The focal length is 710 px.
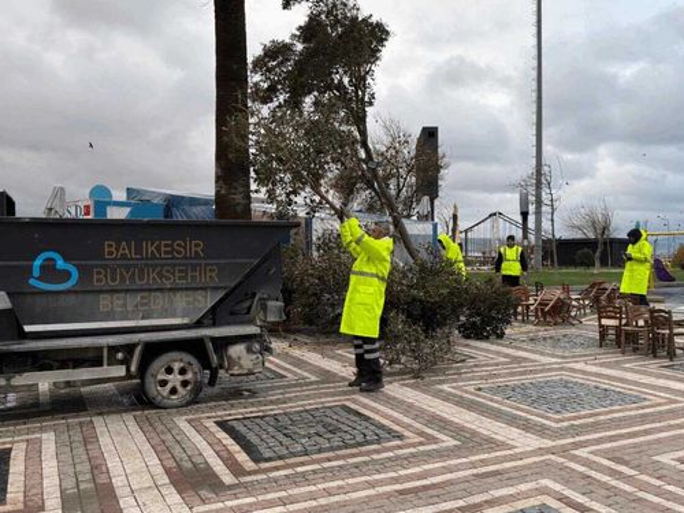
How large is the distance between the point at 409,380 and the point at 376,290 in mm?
1204

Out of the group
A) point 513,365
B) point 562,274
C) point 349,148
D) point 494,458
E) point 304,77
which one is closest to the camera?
point 494,458

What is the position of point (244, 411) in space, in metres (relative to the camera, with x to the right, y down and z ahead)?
(-0.92, 1.45, 6.75)

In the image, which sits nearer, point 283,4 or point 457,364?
point 457,364

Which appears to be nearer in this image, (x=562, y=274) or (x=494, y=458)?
(x=494, y=458)

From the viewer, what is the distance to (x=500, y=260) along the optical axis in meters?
15.3

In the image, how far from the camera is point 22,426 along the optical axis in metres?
6.28

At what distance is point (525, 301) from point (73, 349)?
9809 mm

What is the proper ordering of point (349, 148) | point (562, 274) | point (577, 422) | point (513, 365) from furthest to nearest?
point (562, 274) > point (349, 148) > point (513, 365) > point (577, 422)

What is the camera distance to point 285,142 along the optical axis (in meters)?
9.80

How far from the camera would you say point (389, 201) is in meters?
12.1

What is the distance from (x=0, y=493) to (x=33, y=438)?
50.7 inches

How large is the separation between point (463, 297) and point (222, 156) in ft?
14.5

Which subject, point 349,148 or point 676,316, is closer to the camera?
point 349,148

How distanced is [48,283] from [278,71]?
9.83 metres

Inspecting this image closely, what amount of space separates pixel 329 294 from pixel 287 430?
5.53 m

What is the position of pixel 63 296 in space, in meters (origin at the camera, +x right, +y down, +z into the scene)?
(-2.42, 0.34, 6.32)

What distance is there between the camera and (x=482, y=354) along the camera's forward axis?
9.98 m

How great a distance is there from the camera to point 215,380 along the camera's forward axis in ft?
23.5

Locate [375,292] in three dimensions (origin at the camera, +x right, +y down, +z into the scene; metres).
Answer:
(0.36, 0.38, 7.66)

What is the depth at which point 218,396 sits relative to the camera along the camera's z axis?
7.41 m

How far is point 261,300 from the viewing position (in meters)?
7.28

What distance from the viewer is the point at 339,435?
583 centimetres
